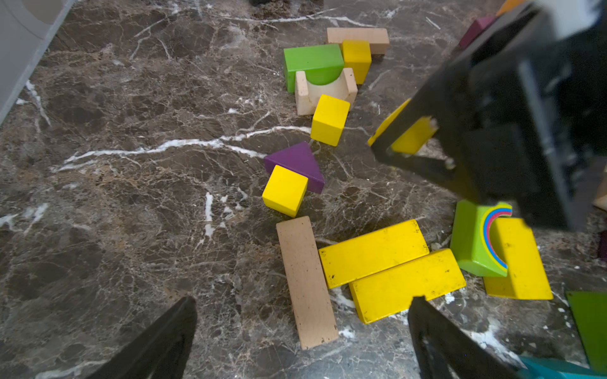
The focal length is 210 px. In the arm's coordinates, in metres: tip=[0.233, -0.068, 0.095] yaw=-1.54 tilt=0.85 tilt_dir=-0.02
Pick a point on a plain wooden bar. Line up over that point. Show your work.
Plain wooden bar: pixel (305, 281)
Spot straight below the gripper: (295, 295)
Gap right in the picture: about 0.008 m
Gap up in the picture: about 0.009 m
Picture right, in the arm's axes = (cos(yaw), sin(yaw)) = (cos(-1.54), sin(-1.54)) = (0.031, -1.000)
Picture up, in the arm's axes = (-sin(yaw), cos(yaw)) = (1.000, 0.031)
Move = gap right * picture right + gap up * picture up = 0.008 * (0.031, -1.000) + 0.009 * (1.000, 0.031) = (0.009, -0.008) m
Goal = tip + move = (0.233, -0.068) + (0.009, -0.008) = (0.242, -0.076) m
Length of the move = sqrt(0.009^2 + (-0.008)^2) = 0.012 m
Lined up already (within 0.02 m)? 0.012 < 0.02, so yes
